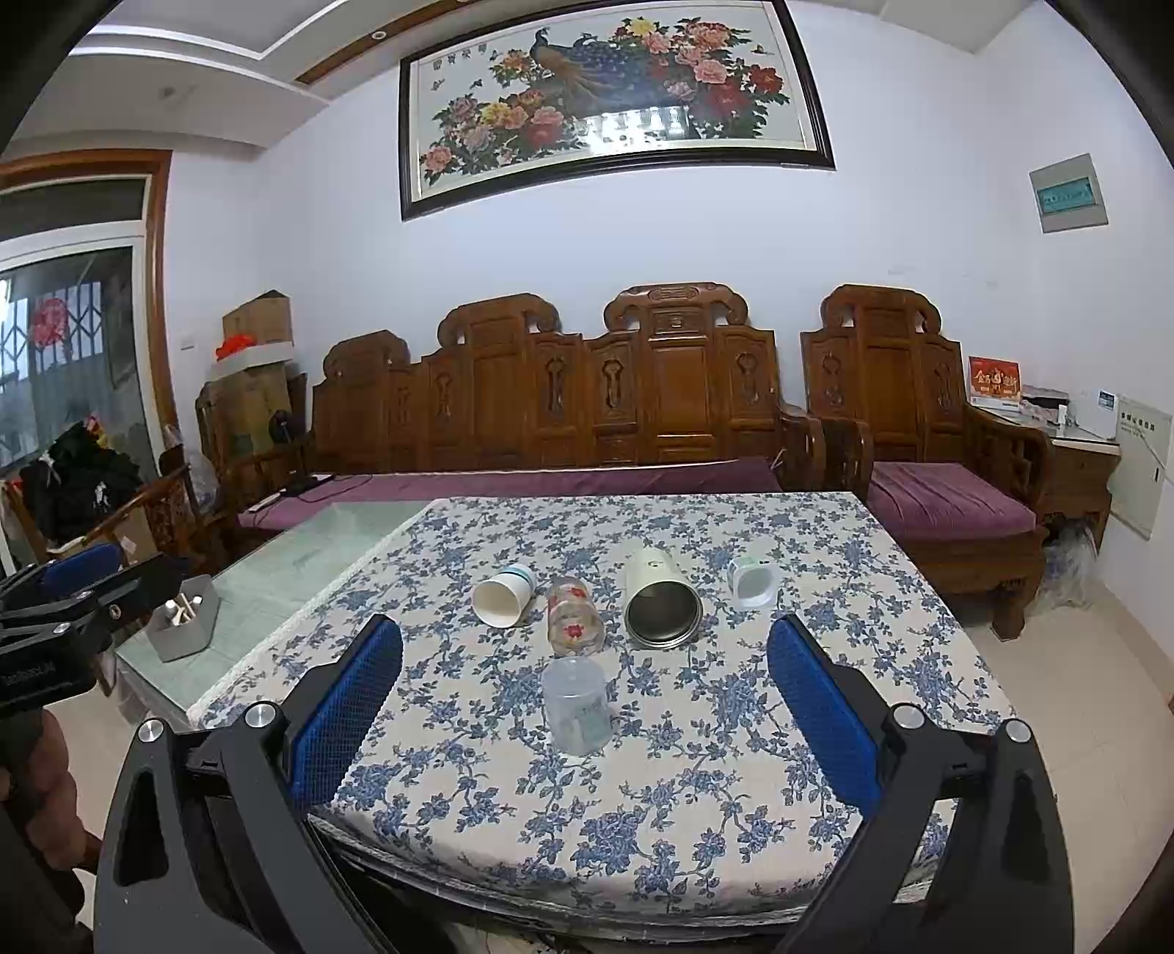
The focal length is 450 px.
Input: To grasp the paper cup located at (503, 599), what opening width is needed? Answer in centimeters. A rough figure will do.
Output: 9
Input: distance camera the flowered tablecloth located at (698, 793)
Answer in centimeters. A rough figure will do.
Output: 31
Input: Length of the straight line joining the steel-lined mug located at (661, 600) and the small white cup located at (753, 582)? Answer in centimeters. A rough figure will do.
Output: 13
